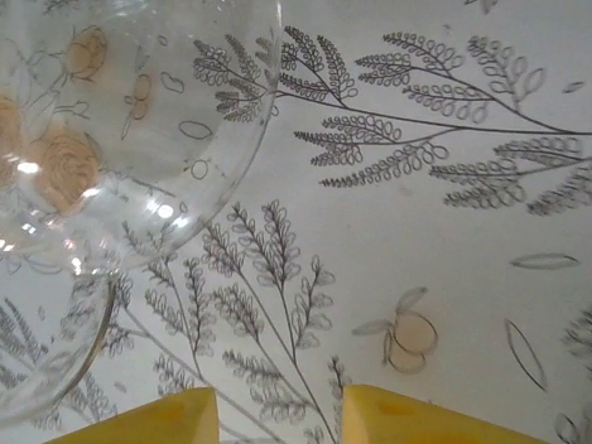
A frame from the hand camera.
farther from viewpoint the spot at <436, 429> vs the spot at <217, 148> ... the spot at <217, 148>
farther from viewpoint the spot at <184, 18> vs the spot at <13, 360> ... the spot at <13, 360>
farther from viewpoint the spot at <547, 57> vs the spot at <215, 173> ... the spot at <215, 173>
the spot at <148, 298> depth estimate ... 143 millimeters
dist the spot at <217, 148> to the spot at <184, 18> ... 39 millimeters
